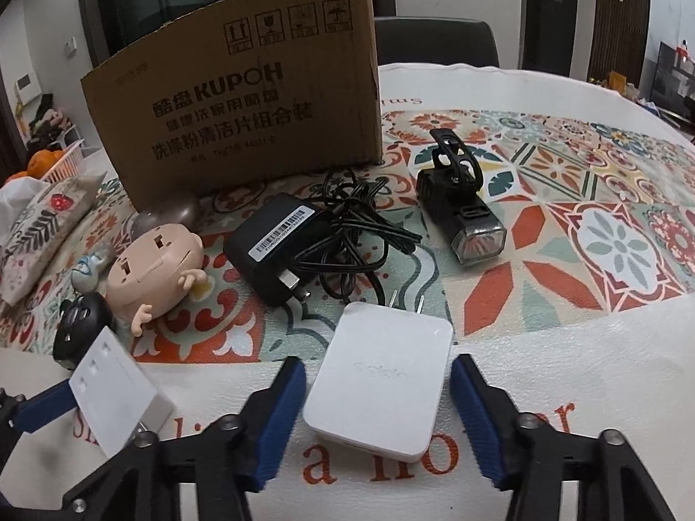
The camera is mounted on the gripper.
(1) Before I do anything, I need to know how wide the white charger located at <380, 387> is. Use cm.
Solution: Something like 4.2cm.
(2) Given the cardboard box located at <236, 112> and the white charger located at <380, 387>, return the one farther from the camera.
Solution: I think the cardboard box.
